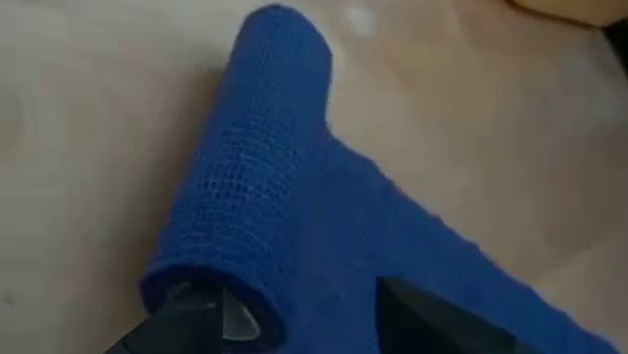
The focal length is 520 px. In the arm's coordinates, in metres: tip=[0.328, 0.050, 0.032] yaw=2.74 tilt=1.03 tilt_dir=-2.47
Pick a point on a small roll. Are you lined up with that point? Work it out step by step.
Small roll: pixel (247, 157)
Where the gripper would land if it went straight down: (274, 310)
Offset right in the image ≈ -0.007 m
Offset up in the image ≈ 0.037 m
Image right, in the arm's axes = (cos(yaw), sin(yaw)) = (cos(2.74), sin(2.74)) = (-0.920, 0.391)
Image up, in the arm's axes = (-sin(yaw), cos(yaw)) = (-0.391, -0.920)
Move = offset right × image right + offset up × image up = -0.007 × (-0.920, 0.391) + 0.037 × (-0.391, -0.920) = (-0.008, -0.037) m
New position = tip + move = (0.328, 0.050) + (-0.008, -0.037) = (0.320, 0.013) m
Distance to move = √((-0.008)² + (-0.037)²) = 0.038 m
Lined up (within 0.02 m)? 0.038 ≥ 0.02, so no
